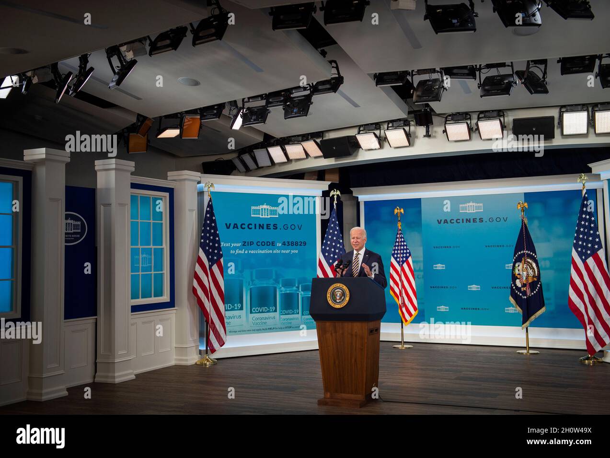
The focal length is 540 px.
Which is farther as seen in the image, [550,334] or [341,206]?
[341,206]

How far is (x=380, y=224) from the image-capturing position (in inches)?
395

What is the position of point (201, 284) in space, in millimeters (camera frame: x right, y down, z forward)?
(-1464, 783, 7590)

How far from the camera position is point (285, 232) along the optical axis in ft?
28.5

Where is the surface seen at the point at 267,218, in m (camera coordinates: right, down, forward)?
(-0.59, -0.17, 8.55)

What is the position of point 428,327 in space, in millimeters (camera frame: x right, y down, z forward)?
(2165, 1720, 9450)

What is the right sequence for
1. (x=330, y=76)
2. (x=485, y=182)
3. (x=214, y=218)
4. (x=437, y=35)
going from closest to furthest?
1. (x=437, y=35)
2. (x=330, y=76)
3. (x=214, y=218)
4. (x=485, y=182)

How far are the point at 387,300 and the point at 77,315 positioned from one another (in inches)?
216

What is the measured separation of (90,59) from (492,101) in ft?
17.8

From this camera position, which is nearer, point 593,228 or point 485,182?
point 593,228

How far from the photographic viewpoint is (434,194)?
9646mm

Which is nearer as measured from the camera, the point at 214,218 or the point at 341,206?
the point at 214,218

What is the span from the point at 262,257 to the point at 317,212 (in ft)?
4.36

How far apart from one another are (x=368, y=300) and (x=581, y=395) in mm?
2610

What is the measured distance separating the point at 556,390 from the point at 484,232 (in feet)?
12.5

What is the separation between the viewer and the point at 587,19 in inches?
191

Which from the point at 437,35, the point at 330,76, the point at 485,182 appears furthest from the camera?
the point at 485,182

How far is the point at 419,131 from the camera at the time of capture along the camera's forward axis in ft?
29.8

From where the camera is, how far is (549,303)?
870cm

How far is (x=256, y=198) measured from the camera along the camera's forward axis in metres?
8.47

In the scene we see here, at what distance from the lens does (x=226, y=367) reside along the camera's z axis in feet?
24.1

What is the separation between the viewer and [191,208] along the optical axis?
780cm

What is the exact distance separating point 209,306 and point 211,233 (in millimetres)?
1027
